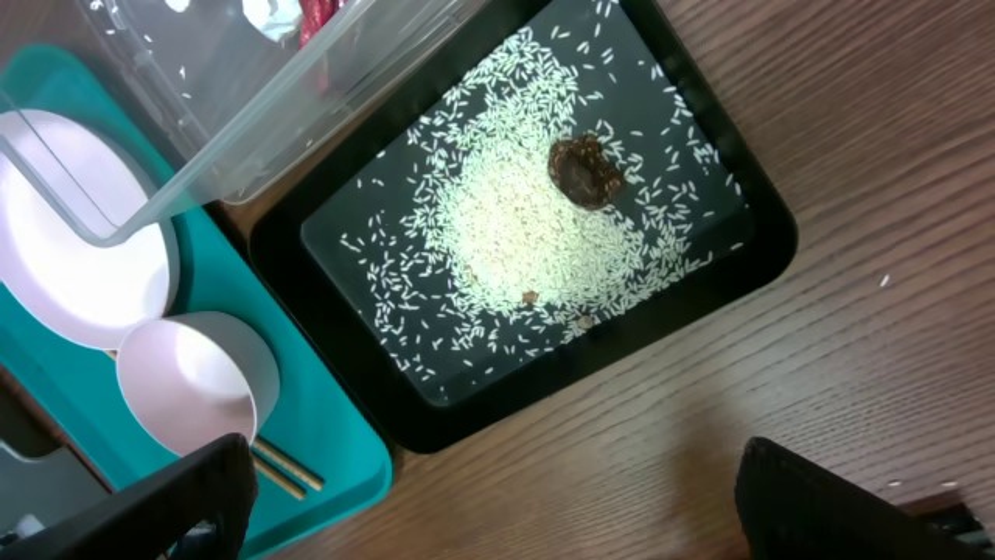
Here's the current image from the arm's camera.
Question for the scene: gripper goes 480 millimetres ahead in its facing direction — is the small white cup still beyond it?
No.

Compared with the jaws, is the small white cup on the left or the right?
left

